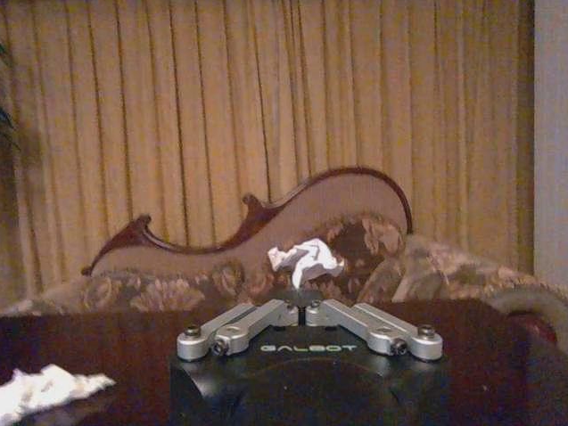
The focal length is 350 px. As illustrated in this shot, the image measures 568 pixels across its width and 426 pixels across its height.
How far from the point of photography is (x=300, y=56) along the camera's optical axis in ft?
7.334

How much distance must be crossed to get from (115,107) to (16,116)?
0.663 metres

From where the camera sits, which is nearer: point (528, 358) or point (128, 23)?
point (528, 358)

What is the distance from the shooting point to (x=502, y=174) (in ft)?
7.498

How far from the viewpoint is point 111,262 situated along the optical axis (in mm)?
1742

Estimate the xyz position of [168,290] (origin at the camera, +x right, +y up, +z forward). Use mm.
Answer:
(-513, -344, 1543)

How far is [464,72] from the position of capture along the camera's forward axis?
2237 mm

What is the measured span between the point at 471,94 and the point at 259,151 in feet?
4.632

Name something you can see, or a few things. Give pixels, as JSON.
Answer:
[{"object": "crumpled white scrap", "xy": [305, 260]}]

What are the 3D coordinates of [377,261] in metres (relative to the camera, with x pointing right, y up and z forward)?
(0.393, -0.204, 1.470)

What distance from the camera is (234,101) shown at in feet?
7.355

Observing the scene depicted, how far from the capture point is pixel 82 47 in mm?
2221

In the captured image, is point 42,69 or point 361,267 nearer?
point 361,267

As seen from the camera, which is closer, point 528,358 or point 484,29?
point 528,358

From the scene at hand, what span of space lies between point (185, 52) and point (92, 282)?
1.520 metres

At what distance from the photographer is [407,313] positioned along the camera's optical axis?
551 mm

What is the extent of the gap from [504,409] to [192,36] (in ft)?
7.979

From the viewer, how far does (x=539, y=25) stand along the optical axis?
5.913ft
